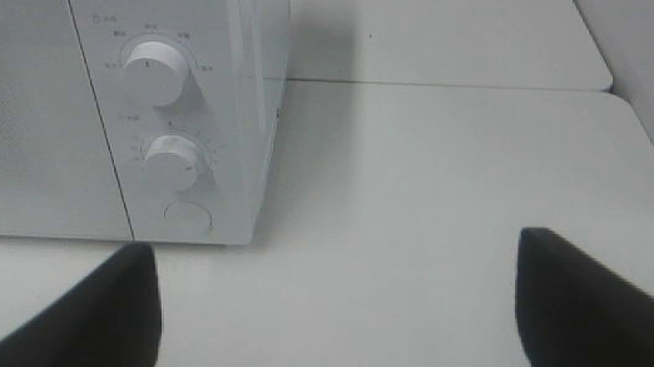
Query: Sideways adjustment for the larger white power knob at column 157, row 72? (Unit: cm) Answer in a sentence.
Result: Lining my fingers up with the larger white power knob at column 157, row 72 takes a sideways move of 10.1 cm to the left.
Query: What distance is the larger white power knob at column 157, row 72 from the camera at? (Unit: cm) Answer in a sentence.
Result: The distance from the camera to the larger white power knob at column 157, row 72 comes out to 37.2 cm.
